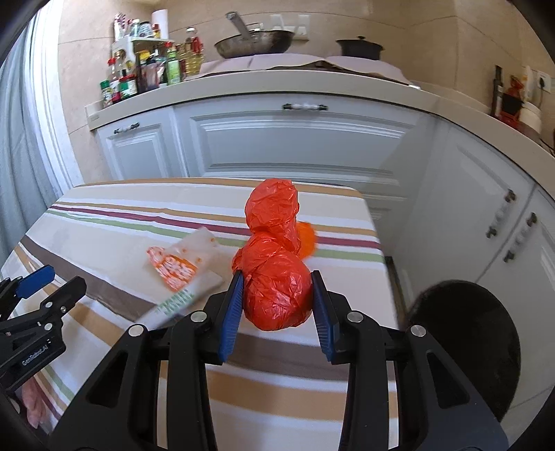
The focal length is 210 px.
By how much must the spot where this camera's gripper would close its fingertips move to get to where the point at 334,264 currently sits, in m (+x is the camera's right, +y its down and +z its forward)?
(0.055, 0.004, 0.077)

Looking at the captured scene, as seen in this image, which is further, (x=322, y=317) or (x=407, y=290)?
(x=407, y=290)

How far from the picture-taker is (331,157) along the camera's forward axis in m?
0.604

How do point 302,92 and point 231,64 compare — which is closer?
point 302,92

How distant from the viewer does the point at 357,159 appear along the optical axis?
23.54 inches

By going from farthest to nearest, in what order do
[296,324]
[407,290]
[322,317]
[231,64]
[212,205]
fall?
[407,290]
[231,64]
[212,205]
[296,324]
[322,317]

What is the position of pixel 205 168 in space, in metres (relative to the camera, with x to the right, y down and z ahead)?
(-0.239, -0.183, 0.662)

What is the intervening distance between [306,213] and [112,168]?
82.4 centimetres

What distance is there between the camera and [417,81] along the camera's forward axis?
25.15 inches

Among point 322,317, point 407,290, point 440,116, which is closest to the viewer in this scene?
point 322,317

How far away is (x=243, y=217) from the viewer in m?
0.270

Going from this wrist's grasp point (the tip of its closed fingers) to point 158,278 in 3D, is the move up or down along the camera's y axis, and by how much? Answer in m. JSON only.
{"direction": "down", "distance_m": 0.020}

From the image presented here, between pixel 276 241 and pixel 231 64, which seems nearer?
pixel 276 241

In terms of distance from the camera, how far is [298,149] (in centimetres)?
59.6

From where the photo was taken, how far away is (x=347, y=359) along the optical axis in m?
0.064

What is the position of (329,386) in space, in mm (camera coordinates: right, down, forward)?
(36, 115, 116)

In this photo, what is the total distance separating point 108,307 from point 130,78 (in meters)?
0.768

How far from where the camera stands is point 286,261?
109mm

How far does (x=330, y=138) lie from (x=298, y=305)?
56.2 cm

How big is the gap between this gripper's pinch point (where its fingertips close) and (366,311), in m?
0.091

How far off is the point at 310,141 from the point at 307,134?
0.079ft

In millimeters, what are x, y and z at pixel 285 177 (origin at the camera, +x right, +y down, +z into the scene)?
(21, -147, 660)

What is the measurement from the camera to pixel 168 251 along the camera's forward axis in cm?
18.7

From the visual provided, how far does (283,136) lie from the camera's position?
57.2cm

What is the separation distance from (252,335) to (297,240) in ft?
0.291

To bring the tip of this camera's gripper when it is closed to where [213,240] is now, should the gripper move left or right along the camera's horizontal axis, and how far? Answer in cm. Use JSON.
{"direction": "left", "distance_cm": 6.2}

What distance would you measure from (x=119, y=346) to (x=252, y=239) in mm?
90
